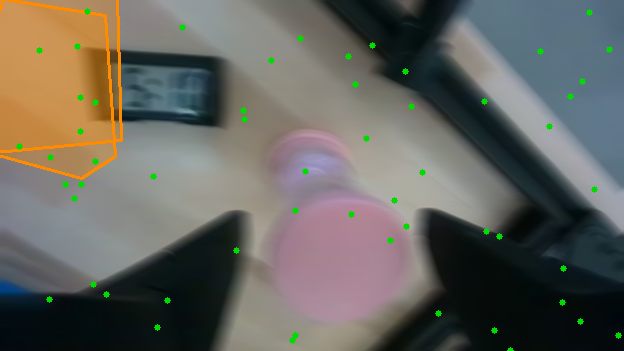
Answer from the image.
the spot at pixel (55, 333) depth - 3.7 centimeters
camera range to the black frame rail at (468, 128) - 17.5 centimeters
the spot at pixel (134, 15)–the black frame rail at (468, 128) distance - 18.5 centimeters
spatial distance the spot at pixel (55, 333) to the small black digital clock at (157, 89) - 14.3 centimeters
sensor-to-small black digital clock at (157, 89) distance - 15.8 centimeters
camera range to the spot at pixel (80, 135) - 17.5 centimeters
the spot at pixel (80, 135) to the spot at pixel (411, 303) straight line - 23.6 centimeters
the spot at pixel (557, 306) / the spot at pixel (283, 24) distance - 15.9 centimeters
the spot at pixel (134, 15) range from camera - 15.8 centimeters
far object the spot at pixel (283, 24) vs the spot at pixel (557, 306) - the spot at pixel (283, 24)
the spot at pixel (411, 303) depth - 22.7 centimeters
